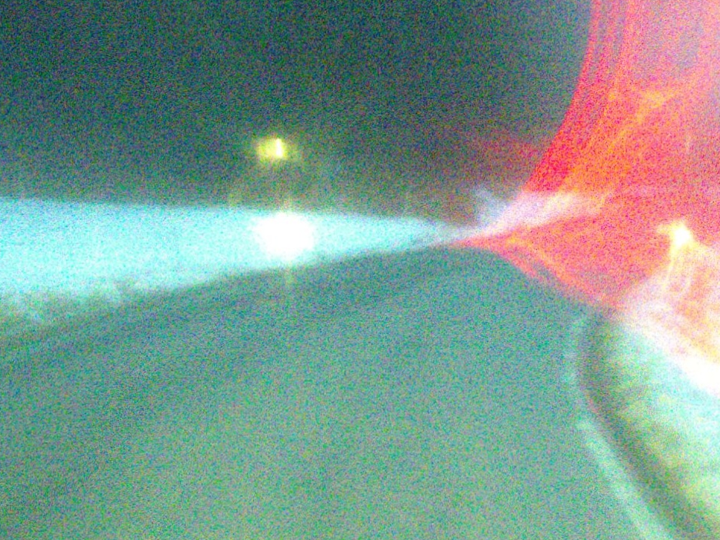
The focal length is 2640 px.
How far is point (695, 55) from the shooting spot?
1010 centimetres

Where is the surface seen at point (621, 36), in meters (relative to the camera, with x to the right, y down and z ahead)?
(1.00, -0.89, 10.06)

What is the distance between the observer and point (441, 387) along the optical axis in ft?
63.0

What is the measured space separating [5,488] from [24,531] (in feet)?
4.76

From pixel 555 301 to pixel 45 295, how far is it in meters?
25.7

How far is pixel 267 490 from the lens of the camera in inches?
518

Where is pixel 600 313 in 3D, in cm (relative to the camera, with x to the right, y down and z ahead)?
(93, 16, 1014)

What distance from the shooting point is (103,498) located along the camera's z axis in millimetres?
12762

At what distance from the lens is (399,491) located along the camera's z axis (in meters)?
13.1

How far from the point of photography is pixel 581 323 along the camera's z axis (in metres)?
10.2

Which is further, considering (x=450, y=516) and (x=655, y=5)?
(x=450, y=516)

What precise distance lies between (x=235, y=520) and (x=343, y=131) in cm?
3432

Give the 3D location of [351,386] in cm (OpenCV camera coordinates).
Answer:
(-6, 85, 1936)

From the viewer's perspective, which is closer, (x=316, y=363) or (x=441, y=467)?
(x=441, y=467)

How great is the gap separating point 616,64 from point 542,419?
6.81 m

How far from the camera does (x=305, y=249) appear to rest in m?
46.2

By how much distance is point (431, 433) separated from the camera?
15.8 meters

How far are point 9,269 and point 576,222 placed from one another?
25.6 metres

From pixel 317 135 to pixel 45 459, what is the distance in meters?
32.1

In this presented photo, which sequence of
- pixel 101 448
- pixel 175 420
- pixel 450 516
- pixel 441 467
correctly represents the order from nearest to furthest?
1. pixel 450 516
2. pixel 441 467
3. pixel 101 448
4. pixel 175 420

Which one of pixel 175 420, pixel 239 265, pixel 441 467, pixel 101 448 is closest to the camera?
pixel 441 467

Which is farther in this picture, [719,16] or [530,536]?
[530,536]

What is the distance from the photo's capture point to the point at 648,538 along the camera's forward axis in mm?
11346
